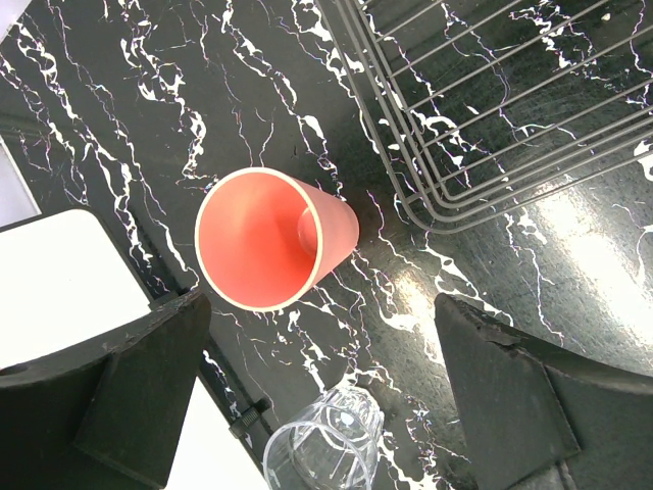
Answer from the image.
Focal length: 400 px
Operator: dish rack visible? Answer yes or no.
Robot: yes
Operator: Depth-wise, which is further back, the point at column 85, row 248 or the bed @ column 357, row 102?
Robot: I don't see the bed anywhere in the frame.
